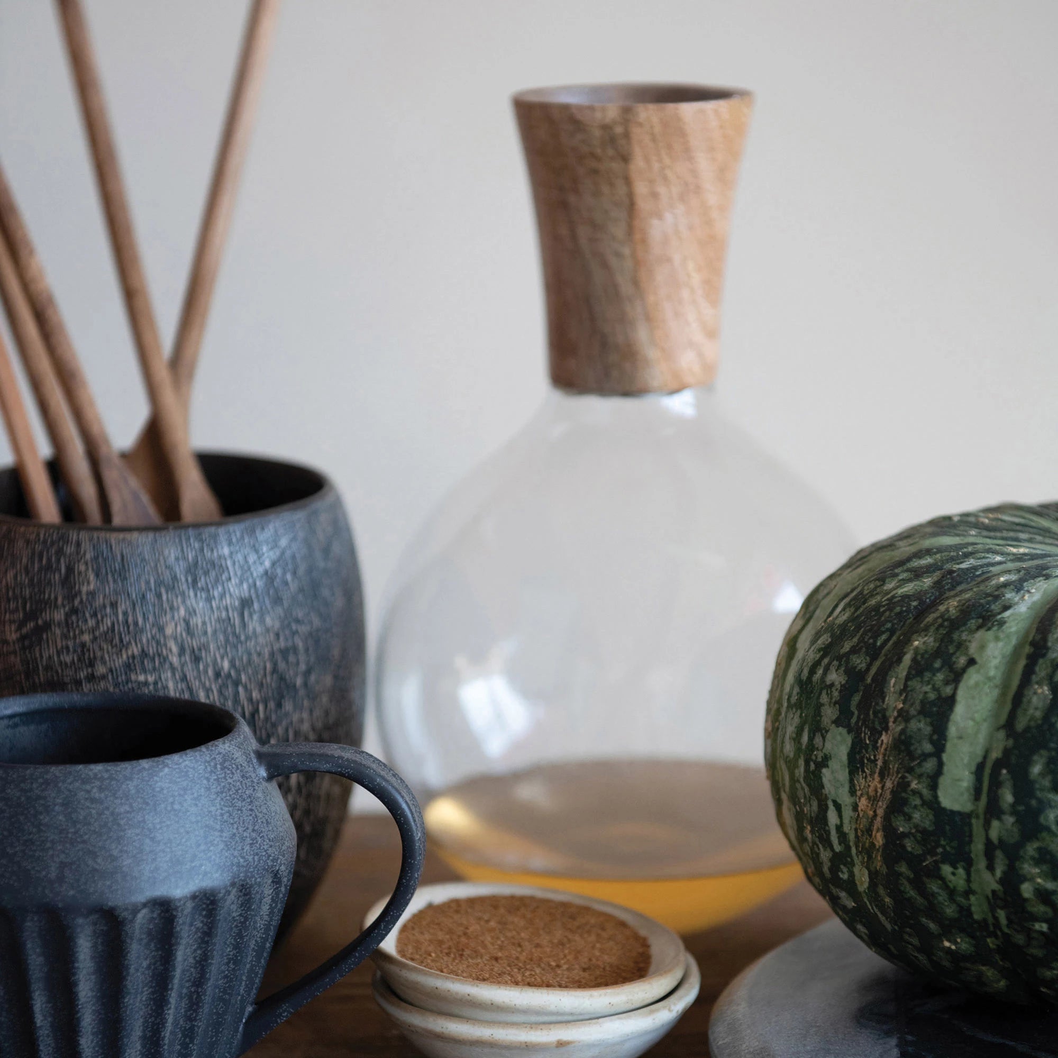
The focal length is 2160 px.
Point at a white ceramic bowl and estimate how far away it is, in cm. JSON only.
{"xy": [516, 995], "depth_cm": 55.1}
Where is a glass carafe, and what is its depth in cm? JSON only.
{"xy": [604, 612], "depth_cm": 68.3}
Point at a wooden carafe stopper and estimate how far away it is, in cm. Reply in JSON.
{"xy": [632, 228], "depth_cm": 64.7}
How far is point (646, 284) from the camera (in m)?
0.65
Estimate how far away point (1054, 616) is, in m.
0.53
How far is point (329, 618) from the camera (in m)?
0.64
